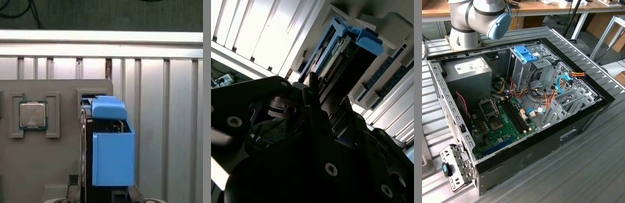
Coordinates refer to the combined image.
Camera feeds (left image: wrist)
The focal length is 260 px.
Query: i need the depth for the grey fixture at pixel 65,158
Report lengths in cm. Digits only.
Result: 34.8
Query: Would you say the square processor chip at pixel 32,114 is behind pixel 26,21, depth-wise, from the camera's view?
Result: no
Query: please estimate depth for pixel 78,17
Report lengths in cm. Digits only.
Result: 117.3
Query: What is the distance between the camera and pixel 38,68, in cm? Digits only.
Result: 34.6
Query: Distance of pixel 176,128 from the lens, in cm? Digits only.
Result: 36.6
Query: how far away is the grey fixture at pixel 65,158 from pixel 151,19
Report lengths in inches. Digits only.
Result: 39.6
